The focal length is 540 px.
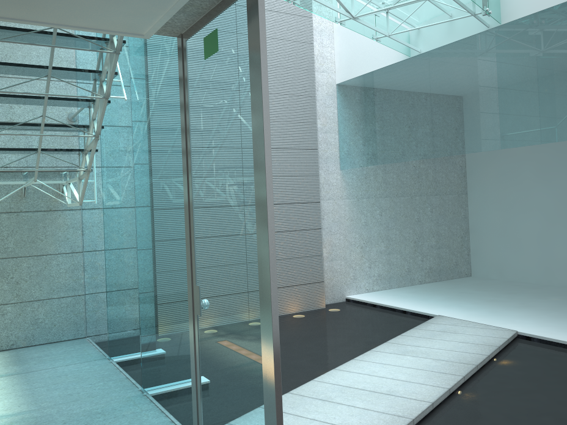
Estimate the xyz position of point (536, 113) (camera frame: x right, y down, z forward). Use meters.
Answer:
(2.07, -0.81, 4.38)

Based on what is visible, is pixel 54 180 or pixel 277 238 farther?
pixel 277 238

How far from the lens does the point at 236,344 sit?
228cm

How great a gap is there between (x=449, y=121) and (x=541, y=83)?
0.99 meters

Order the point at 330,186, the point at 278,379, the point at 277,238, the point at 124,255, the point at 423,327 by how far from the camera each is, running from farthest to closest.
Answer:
1. the point at 330,186
2. the point at 277,238
3. the point at 423,327
4. the point at 124,255
5. the point at 278,379

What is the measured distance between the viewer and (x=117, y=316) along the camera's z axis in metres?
4.06

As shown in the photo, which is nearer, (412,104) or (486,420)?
(486,420)

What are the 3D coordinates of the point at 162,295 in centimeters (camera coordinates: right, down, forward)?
(-69, 48, 312)

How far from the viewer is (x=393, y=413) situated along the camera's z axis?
3002 millimetres

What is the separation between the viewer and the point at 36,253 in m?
4.97

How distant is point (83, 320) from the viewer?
517 cm

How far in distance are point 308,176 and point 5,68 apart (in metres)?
3.60

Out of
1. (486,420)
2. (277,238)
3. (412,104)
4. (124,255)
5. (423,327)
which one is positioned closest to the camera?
(486,420)

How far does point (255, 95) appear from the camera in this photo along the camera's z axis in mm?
2018

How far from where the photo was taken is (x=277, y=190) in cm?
606

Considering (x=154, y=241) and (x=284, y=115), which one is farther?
(x=284, y=115)

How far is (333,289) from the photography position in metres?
6.66

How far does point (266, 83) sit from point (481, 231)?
21.2 feet

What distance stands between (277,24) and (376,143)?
1748 millimetres

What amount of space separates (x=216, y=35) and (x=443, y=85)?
348 centimetres

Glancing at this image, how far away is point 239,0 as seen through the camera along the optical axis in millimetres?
2111

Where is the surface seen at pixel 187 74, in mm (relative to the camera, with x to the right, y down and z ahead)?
(-469, -672, 2627)

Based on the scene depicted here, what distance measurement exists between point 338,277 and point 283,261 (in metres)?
0.95
